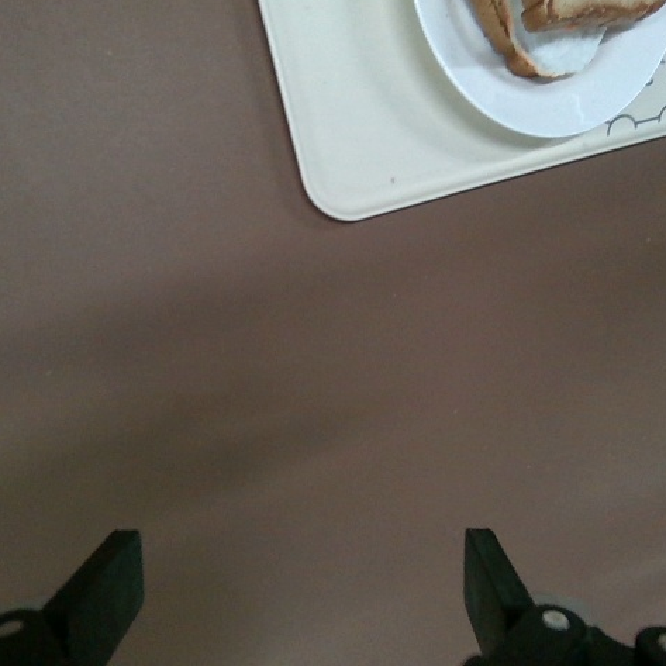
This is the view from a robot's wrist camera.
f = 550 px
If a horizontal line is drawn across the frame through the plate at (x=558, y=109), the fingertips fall below it.
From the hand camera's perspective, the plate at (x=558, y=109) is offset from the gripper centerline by 21.2 centimeters up.
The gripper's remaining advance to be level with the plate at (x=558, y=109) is 27.0 centimeters.
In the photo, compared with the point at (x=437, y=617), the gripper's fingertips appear higher.
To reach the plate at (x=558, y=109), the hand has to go right.
